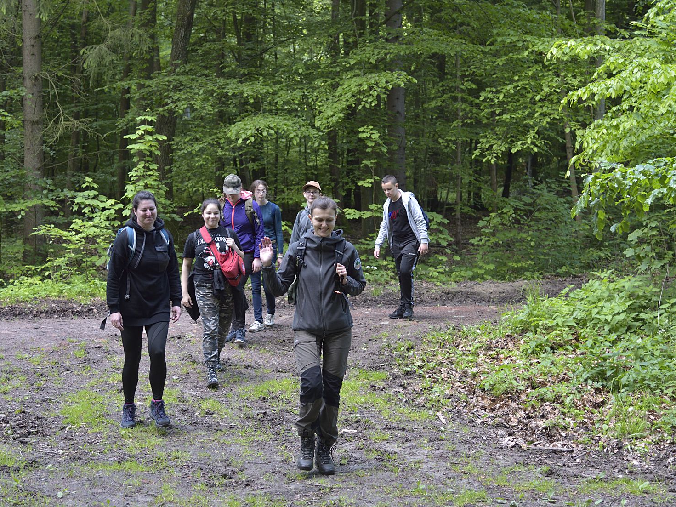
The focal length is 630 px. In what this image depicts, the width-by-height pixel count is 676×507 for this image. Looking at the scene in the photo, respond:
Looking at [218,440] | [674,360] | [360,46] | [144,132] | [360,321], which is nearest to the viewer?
[218,440]

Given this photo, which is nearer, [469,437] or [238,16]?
[469,437]

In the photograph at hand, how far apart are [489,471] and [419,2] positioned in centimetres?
1491

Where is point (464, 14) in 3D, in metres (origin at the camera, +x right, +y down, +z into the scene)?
(3.45, -6.52, 17.25)

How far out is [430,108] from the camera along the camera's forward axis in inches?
766

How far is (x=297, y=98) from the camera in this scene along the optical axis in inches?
597

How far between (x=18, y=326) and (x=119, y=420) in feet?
16.1

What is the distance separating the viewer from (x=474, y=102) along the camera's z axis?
1898 cm

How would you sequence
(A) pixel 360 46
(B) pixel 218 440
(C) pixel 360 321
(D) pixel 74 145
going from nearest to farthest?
(B) pixel 218 440 → (C) pixel 360 321 → (A) pixel 360 46 → (D) pixel 74 145

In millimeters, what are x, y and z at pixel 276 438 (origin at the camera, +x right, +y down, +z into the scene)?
(-542, 1636, 5579)

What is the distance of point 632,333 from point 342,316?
4419 millimetres

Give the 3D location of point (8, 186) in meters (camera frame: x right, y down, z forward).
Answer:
(-7.84, -1.59, 14.93)

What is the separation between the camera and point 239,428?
5.81 metres

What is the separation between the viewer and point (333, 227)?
4.91 metres

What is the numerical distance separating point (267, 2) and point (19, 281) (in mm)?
11857

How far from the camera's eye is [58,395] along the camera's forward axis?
6640mm

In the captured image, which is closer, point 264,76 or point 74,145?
point 264,76

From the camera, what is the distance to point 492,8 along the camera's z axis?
1667 centimetres

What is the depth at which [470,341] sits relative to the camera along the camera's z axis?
856 cm

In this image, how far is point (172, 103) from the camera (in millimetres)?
15462

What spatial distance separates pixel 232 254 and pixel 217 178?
14.7m

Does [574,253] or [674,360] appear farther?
[574,253]

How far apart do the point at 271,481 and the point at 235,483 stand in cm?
26
